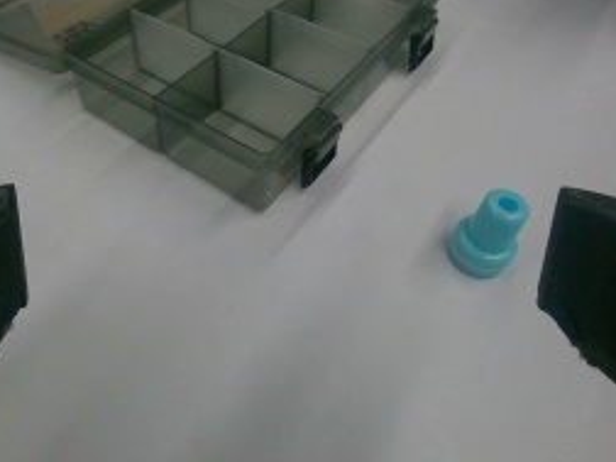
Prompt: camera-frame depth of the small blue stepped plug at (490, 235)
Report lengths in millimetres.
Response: Approx. 216 millimetres.

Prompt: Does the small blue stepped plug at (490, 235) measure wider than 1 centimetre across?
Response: Yep.

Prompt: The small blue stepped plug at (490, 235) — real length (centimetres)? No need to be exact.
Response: Approx. 4 centimetres.

